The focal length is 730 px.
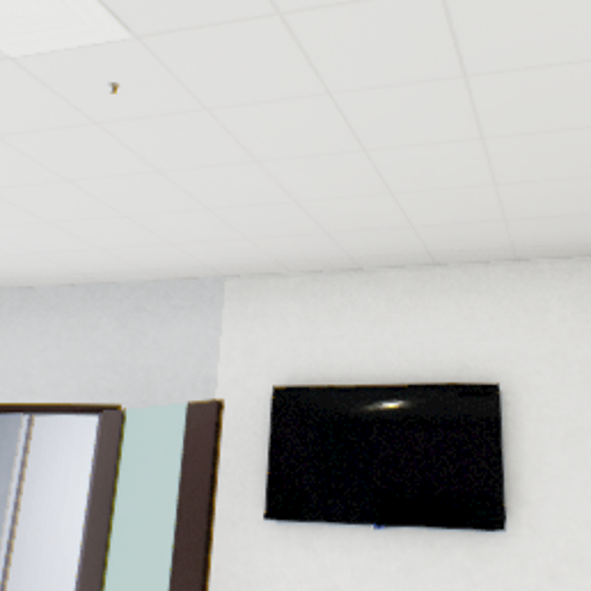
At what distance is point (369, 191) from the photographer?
3544 millimetres

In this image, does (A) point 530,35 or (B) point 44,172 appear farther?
(B) point 44,172

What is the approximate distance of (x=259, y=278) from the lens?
5.13m

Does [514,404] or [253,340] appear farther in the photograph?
[253,340]

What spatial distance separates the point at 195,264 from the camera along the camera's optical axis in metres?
4.96

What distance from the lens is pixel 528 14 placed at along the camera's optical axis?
2.11m

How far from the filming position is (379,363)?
469 centimetres

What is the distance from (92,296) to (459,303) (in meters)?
2.72

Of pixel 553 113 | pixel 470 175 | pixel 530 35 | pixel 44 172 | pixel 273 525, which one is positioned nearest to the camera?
pixel 530 35

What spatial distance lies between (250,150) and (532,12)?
141 centimetres

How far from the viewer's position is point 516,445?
4278 mm

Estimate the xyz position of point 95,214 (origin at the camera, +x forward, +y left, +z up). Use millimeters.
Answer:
(4082, 1084, 466)

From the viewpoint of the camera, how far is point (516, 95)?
257cm

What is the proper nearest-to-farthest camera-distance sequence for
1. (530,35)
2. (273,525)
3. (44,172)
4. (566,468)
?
1. (530,35)
2. (44,172)
3. (566,468)
4. (273,525)

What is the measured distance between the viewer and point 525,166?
10.4 ft

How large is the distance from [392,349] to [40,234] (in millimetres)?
2270

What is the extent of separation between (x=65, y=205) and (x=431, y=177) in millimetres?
1959

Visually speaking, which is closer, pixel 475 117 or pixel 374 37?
pixel 374 37

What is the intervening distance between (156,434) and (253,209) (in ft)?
6.50

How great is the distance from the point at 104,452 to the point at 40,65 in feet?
10.3

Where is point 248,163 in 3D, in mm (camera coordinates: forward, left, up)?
(3308, 203, 611)

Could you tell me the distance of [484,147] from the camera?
301 cm

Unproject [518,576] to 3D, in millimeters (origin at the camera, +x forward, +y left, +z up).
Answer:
(4123, -1245, -1522)
